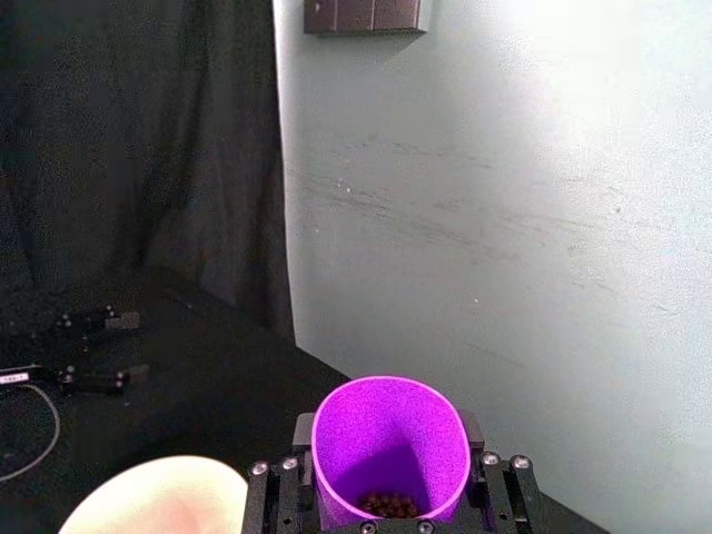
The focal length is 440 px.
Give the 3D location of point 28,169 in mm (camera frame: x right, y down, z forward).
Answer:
(-550, -165, 730)

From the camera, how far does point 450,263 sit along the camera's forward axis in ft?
2.618

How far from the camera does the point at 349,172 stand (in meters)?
0.902

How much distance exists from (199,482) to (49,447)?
0.205 metres

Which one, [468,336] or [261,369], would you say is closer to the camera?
[261,369]

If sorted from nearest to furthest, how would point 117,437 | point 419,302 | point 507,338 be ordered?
point 117,437 < point 507,338 < point 419,302

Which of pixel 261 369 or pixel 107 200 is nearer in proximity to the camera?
pixel 261 369

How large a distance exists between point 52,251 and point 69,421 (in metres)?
0.421

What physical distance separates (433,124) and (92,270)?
0.706 metres

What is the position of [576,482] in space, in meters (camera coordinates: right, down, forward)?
(0.381, 0.370, 0.747)

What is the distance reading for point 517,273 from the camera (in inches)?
28.32

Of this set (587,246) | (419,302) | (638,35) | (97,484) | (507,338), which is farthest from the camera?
(419,302)

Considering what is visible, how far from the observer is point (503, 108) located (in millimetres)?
670

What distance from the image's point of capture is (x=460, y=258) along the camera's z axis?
78.2 centimetres

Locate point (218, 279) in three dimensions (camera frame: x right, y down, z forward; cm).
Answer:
(-31.7, 2.9, 101.6)

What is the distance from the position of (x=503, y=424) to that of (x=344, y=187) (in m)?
0.560

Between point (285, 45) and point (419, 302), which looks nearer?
point (419, 302)

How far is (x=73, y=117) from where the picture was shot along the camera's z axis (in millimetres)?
747

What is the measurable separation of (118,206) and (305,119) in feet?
1.373

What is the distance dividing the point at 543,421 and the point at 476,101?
55.2 centimetres

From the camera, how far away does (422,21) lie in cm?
70.5

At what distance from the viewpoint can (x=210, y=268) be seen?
3.292 ft

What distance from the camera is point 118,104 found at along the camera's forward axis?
78.3 centimetres
